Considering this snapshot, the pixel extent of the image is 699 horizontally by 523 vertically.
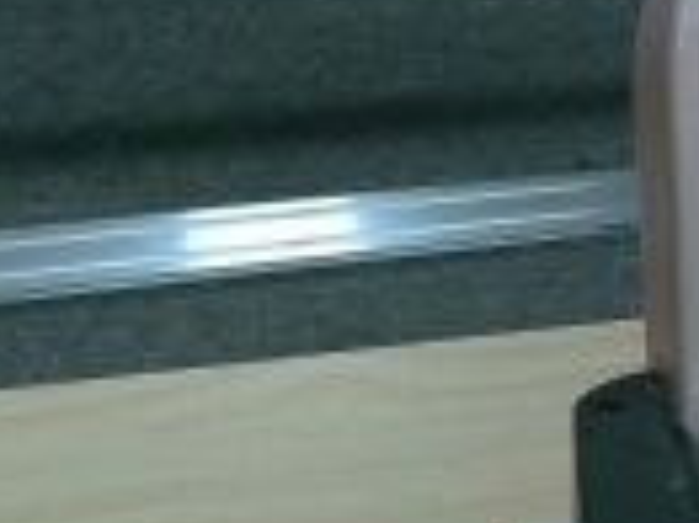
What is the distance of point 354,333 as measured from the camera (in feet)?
3.751

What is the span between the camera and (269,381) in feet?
1.127

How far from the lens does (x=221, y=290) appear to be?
3.865 ft

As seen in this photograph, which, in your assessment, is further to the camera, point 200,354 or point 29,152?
point 29,152

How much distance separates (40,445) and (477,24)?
1.207 metres

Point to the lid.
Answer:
(674, 232)

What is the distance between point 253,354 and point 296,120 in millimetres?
330

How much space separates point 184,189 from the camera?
4.194ft

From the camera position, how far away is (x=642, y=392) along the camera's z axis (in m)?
0.112

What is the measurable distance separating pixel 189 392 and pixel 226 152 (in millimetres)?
991

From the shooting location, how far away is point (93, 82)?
4.552ft

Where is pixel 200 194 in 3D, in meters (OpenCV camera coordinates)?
(-0.147, -0.065, 1.274)

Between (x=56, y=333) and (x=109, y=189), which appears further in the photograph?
(x=109, y=189)

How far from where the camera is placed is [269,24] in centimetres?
145.8

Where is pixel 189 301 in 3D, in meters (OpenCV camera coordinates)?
(-0.147, 0.042, 1.172)

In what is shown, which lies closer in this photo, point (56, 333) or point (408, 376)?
point (408, 376)

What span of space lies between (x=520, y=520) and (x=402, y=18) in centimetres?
121.9

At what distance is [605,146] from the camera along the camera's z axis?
132.6 cm
